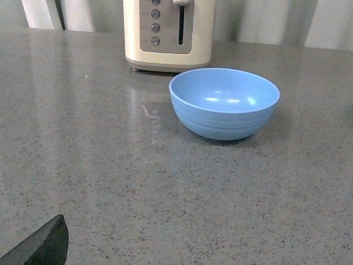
Q1. Tell me which way, left or right, the TCP should go for the blue bowl located at [223, 104].
A1. Right

Q2. How far in front of the end effector tip, along its axis, is the blue bowl located at [223, 104]?
A2. 38.3 cm

